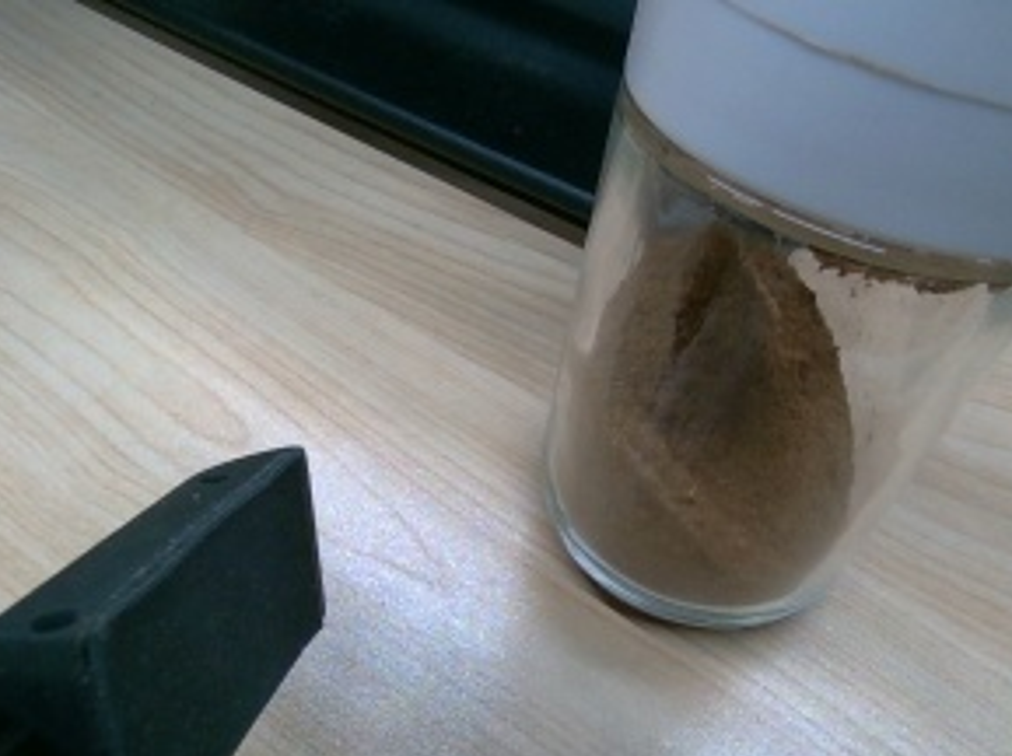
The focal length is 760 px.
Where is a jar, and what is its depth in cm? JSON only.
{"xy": [859, 187], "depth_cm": 7.1}
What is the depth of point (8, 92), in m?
0.21
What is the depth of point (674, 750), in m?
0.12
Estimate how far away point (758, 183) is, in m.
0.07
